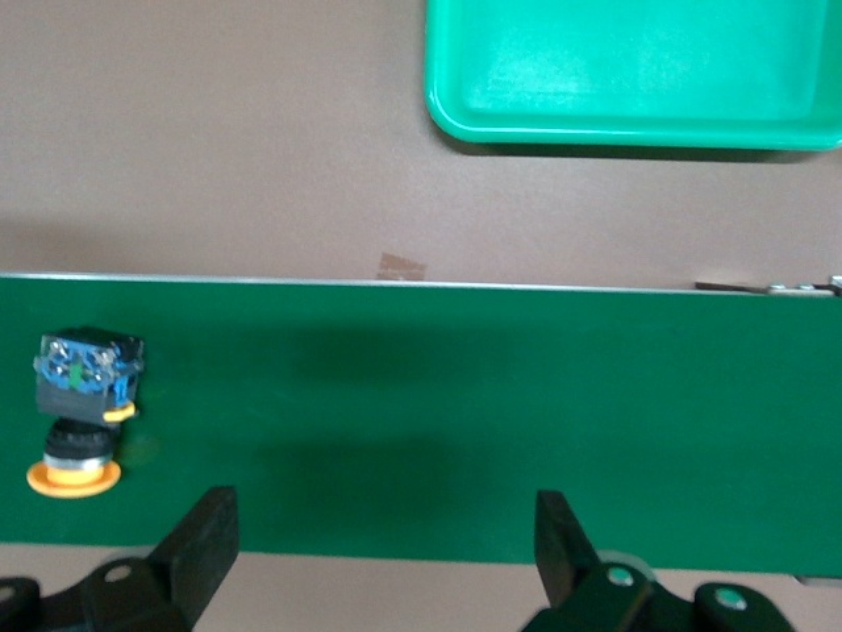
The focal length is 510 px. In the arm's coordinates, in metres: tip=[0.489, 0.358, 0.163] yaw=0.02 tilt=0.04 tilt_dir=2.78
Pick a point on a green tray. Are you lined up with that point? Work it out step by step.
Green tray: at (382, 420)
Spot straight below the gripper: (409, 414)
Gap right in the image: about -0.014 m
Gap up in the image: about -0.003 m
Image right, in the arm's axes = (cos(yaw), sin(yaw)) = (cos(0.02), sin(0.02)) = (1.000, 0.020)
Image up, in the arm's axes = (-sin(yaw), cos(yaw)) = (-0.020, 1.000)
Move = gap right * image right + gap up * image up = -0.014 * (1.000, 0.020) + (-0.003) * (-0.020, 1.000) = (-0.014, -0.003) m
Goal = tip + move = (0.489, 0.358) + (-0.014, -0.003) = (0.475, 0.355) m
Length of the move = sqrt((-0.014)^2 + (-0.003)^2) = 0.014 m
Lined up (within 0.02 m)? 0.014 < 0.02, so yes
